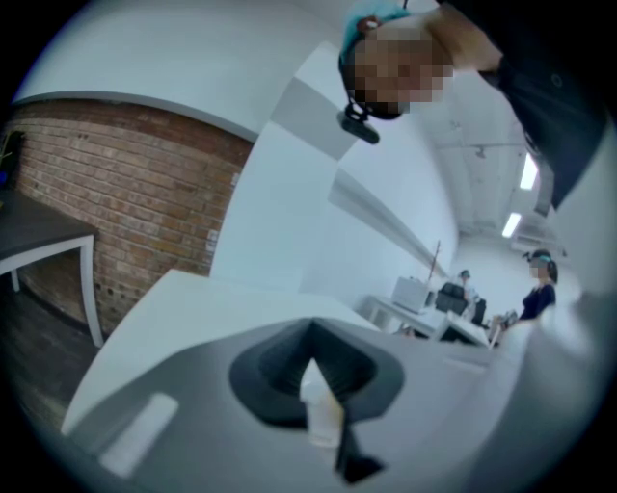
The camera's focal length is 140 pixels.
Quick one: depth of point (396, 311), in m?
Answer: Looks like 0.940 m.
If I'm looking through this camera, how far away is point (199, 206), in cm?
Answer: I'd estimate 56.6 cm.
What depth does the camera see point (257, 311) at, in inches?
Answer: Looks like 16.3 in.
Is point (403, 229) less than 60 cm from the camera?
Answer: nope
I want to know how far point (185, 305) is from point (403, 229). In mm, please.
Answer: Estimated: 1656 mm.
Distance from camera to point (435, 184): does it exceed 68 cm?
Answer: yep
